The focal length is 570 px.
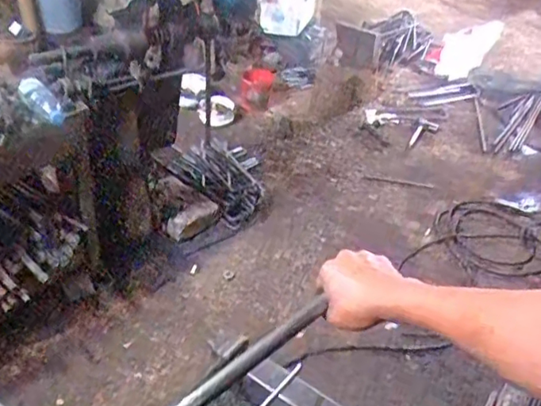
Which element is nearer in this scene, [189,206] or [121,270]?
[121,270]

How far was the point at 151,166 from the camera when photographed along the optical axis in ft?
6.299

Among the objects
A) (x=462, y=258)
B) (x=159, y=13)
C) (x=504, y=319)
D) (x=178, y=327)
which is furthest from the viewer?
(x=462, y=258)

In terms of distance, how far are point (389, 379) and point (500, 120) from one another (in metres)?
1.599

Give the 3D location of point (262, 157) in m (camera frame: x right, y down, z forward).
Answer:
(-0.038, -0.209, 2.618)

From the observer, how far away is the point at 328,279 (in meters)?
0.611

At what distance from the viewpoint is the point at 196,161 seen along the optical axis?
86.93 inches

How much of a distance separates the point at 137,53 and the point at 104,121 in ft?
0.749

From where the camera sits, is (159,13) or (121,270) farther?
(121,270)

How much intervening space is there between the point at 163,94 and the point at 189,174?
392 millimetres

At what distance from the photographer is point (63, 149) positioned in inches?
62.86

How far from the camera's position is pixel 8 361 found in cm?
150.5

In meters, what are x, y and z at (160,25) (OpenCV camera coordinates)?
(-0.316, -0.509, 1.639)

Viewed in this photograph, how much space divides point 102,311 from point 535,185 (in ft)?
5.760

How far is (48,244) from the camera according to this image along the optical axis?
1.620 meters

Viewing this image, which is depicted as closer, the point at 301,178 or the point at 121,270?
the point at 121,270

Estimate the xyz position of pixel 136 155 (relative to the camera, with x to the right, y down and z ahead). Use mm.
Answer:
(-435, -153, 1845)

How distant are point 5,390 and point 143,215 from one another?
0.681m

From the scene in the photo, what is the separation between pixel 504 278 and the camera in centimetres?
203.3

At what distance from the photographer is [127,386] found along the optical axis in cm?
157.6

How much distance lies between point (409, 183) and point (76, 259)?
139.8 centimetres

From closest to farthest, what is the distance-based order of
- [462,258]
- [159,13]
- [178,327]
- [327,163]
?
[159,13], [178,327], [462,258], [327,163]

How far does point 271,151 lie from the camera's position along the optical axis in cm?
261.8
